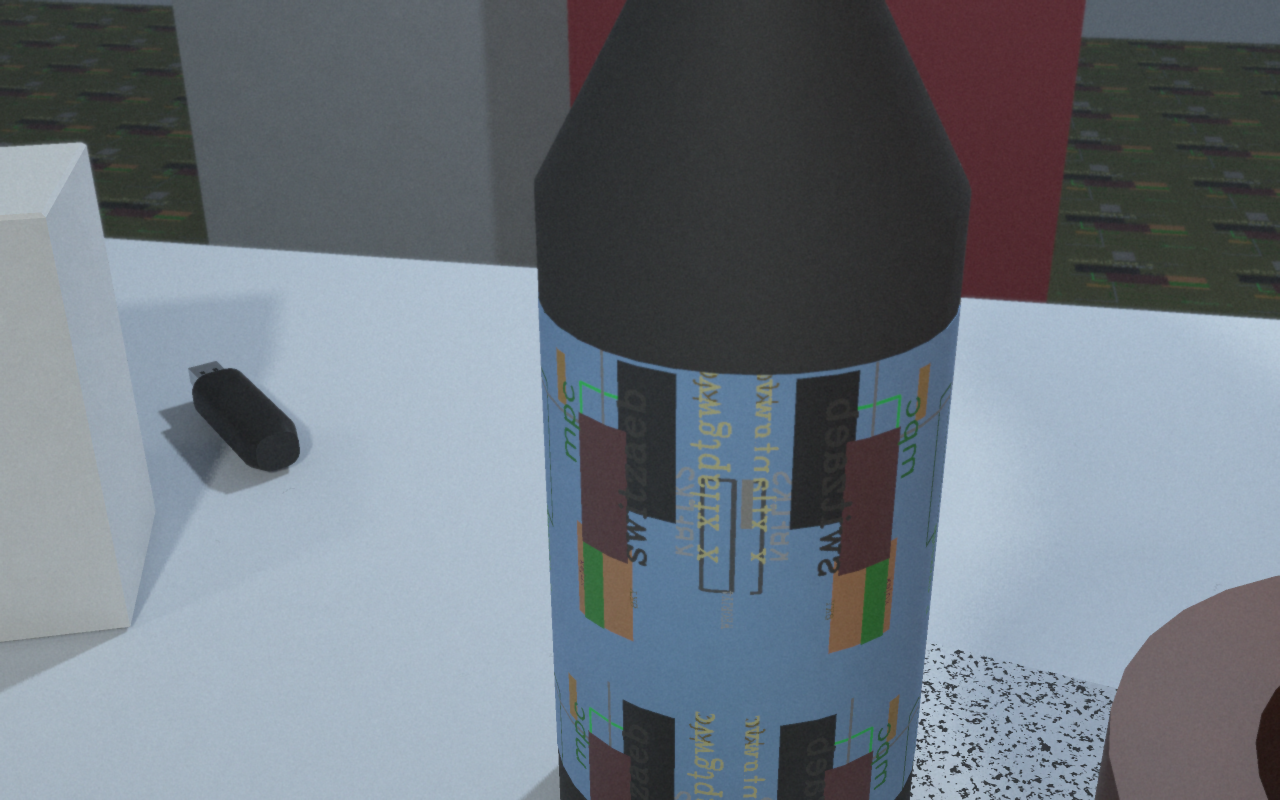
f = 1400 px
- the plug @ (244, 417) depth (from camera) (millimeters): 349
- spatial distance point (759, 47) to the plug @ (244, 417) (millimeters): 218
- camera proximity point (759, 47) vs point (339, 706): point (759, 47)
